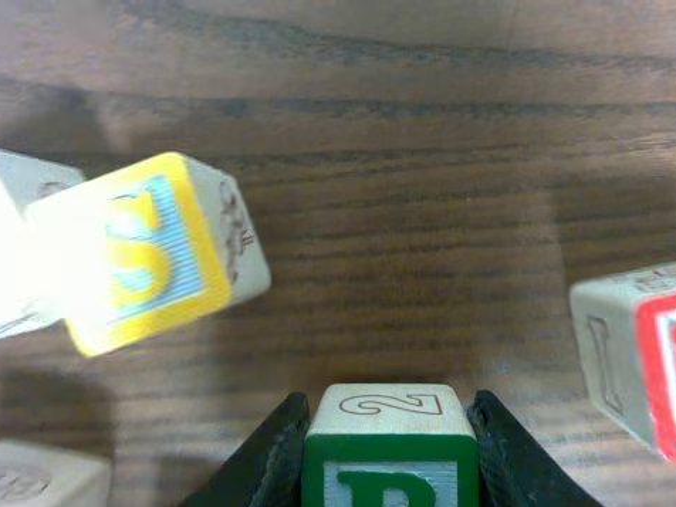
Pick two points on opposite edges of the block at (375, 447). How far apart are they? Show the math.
Physical span ≈ 2.9 cm
Edges: (304, 447), (476, 447)
Span in the image = 476 - 304 = 172 px
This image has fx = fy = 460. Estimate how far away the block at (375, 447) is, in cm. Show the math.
Depth = focal length × physical span / span in the image = 460 × 2.9 / 172 = 7.8 cm
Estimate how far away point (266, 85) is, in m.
0.113
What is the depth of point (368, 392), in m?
0.100
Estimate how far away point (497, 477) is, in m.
0.069
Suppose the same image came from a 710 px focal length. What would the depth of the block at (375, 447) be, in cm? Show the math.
Depth = focal length × physical span / span in the image = 710 × 2.9 / 172 = 12.0 cm
